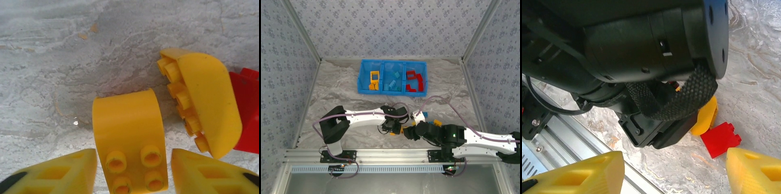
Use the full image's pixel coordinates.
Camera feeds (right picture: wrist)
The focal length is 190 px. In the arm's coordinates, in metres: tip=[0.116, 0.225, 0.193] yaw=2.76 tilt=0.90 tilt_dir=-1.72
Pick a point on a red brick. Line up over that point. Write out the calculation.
Red brick: pixel (721, 139)
Where the gripper would land: (712, 166)
Gap right in the picture ≈ 0.017 m
Gap up in the picture ≈ 0.030 m
Picture right, in the arm's axes = (cos(yaw), sin(yaw)) = (cos(2.76), sin(2.76)) = (-0.928, 0.372)
Picture up, in the arm's axes = (-sin(yaw), cos(yaw)) = (-0.372, -0.928)
Move = gap right × picture right + gap up × picture up = 0.017 × (-0.928, 0.372) + 0.030 × (-0.372, -0.928) = (-0.027, -0.022) m
Target = tip + move = (0.116, 0.225) + (-0.027, -0.022) = (0.089, 0.203) m
Length of the move = √((-0.027)² + (-0.022)²) = 0.035 m
Lined up before moving (within 0.02 m)? 0.035 ≥ 0.02, so no
